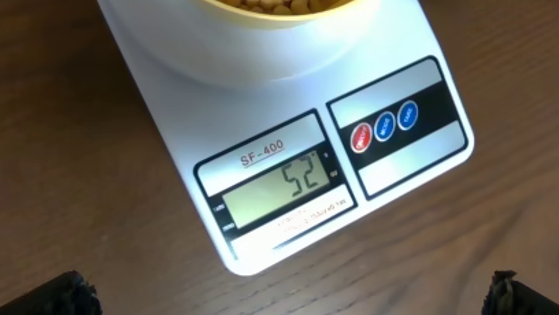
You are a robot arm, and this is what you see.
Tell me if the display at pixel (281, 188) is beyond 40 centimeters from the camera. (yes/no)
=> no
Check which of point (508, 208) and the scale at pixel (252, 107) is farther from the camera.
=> point (508, 208)
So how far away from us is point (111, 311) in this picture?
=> 22.5 centimeters
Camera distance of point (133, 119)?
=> 23.3 centimeters
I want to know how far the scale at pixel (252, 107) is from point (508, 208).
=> 16.7 centimeters
